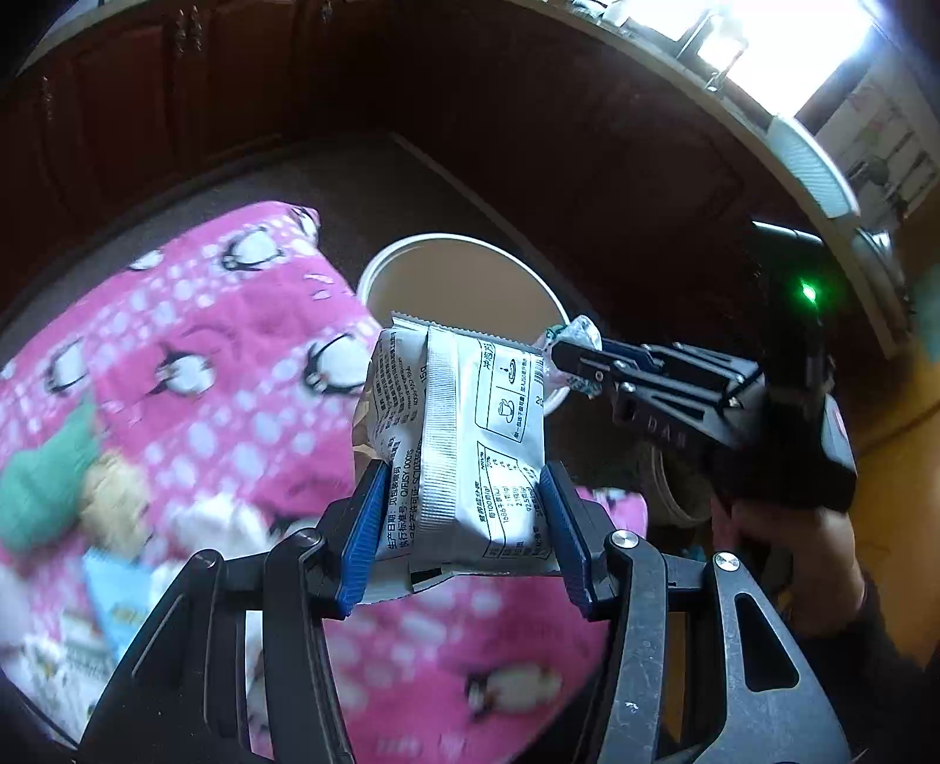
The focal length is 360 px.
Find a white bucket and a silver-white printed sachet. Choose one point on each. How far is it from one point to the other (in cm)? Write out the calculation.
White bucket: pixel (410, 250), depth ≈ 40.7 cm
Silver-white printed sachet: pixel (463, 446), depth ≈ 11.1 cm
Offset across the image ≈ 19.0 cm
Depth offset = 40.7 - 11.1 = 29.6 cm
Straight-line distance = √(offset across the image² + depth offset²) = √(19.0² + 29.6²) = 35.2 cm
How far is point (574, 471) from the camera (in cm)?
86.9
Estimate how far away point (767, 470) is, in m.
0.10
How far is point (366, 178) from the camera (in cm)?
106.1
